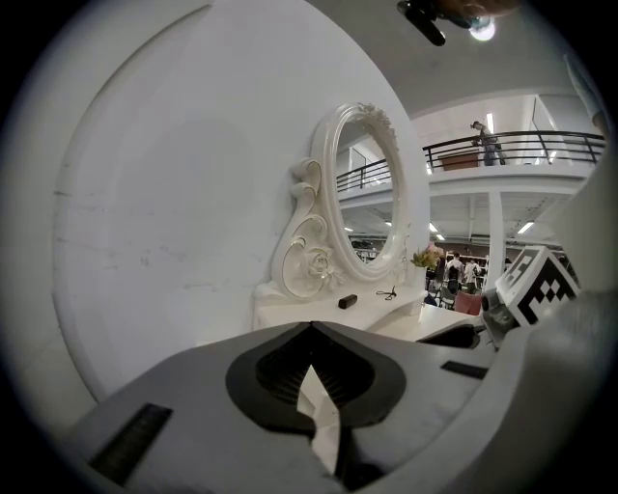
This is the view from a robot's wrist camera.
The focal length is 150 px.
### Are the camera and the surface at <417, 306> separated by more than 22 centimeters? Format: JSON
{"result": true}

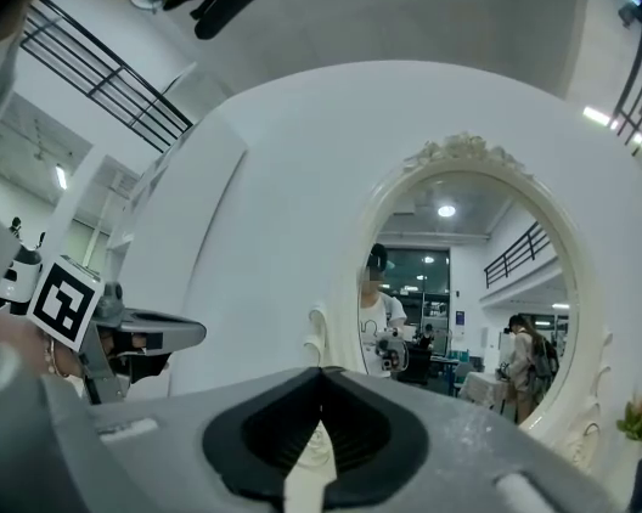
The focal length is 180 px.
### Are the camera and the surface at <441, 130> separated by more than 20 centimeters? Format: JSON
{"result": true}

